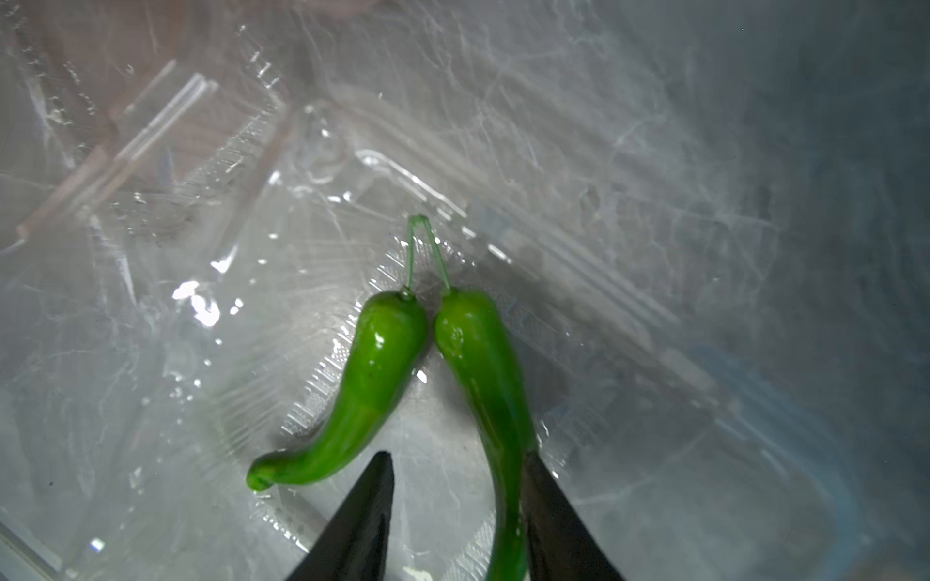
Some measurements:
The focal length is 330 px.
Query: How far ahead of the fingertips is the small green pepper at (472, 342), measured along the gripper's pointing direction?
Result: 21 mm
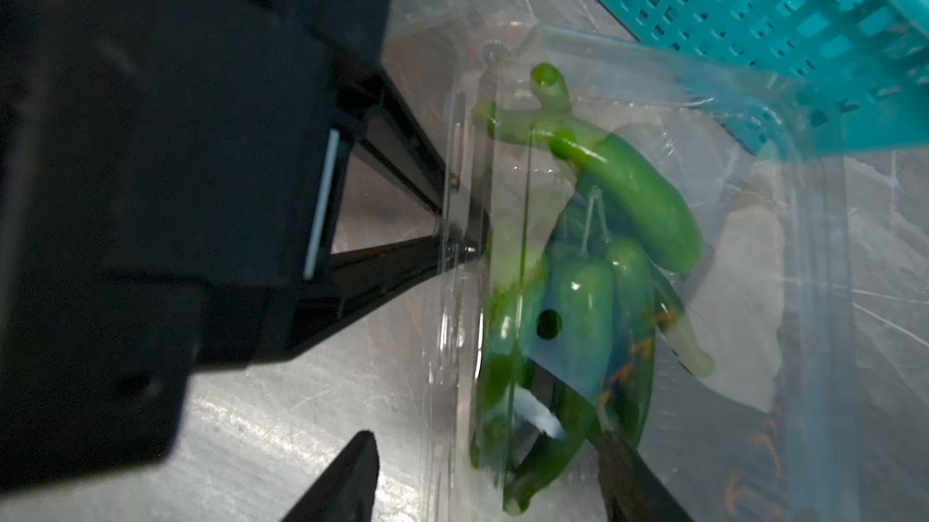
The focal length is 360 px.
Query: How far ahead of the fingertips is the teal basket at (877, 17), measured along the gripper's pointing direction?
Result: 71 mm
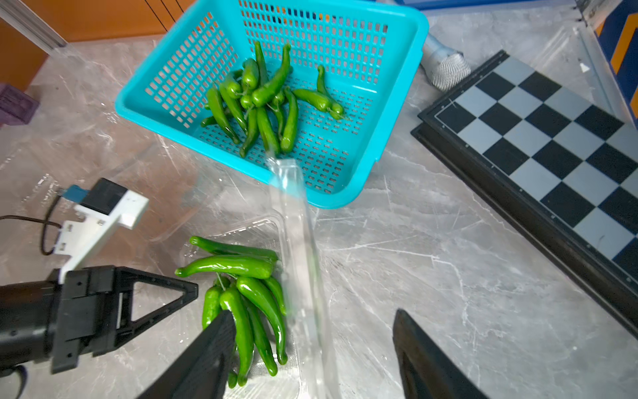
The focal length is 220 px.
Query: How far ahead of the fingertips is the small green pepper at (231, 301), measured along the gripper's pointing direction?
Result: 103 mm
